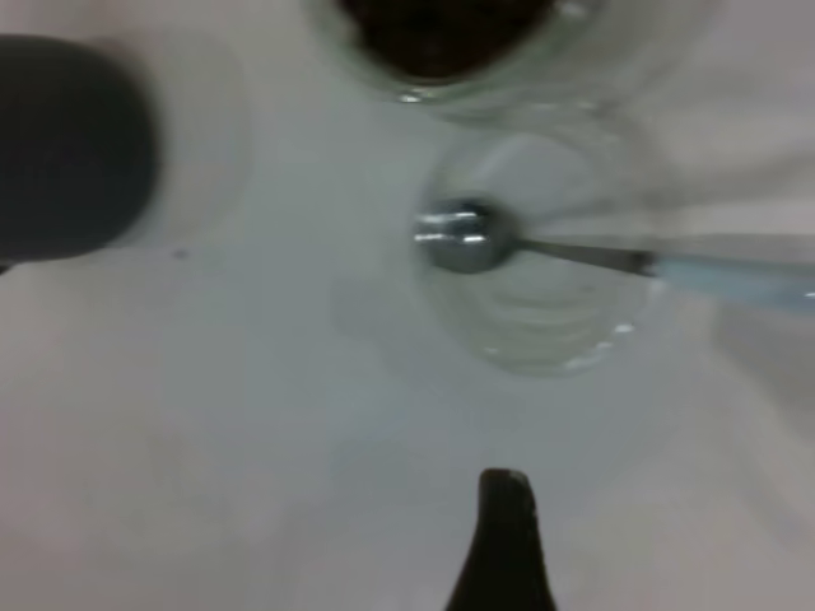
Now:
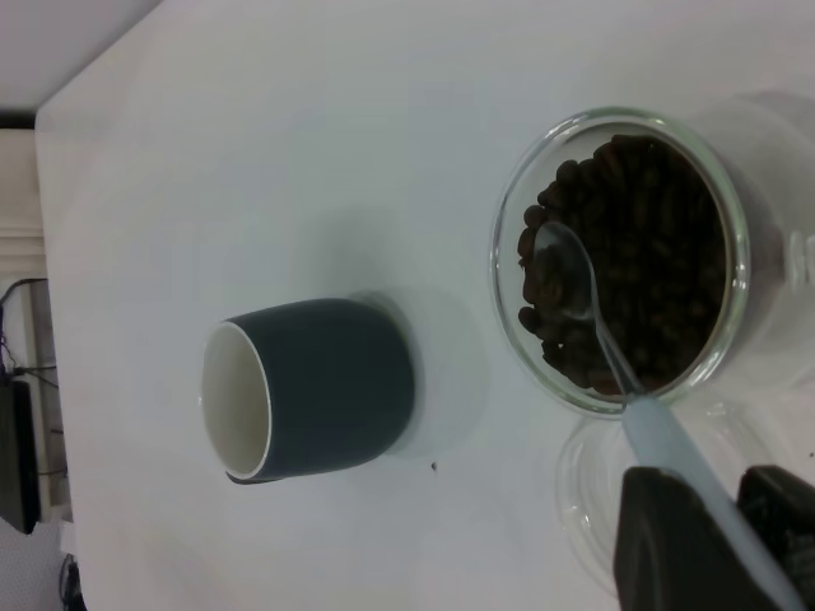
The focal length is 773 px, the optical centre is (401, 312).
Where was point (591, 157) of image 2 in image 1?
out of view
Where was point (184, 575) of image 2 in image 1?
out of view
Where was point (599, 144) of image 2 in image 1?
out of view
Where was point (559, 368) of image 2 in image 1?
[378, 55]
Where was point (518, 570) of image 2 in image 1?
[283, 361]
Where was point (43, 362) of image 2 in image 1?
out of view
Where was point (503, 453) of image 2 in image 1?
[270, 230]
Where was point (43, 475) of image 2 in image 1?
out of view
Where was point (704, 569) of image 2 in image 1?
on the gripper
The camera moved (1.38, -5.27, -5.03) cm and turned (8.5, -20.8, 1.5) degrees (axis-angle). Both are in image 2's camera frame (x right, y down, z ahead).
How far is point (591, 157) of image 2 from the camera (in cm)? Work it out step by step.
Same point in image 1: out of view, so can't triangulate
Estimated depth ≈ 23.0 cm
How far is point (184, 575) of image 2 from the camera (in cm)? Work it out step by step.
Same point in image 1: out of view, so can't triangulate
Estimated depth ≈ 67.6 cm
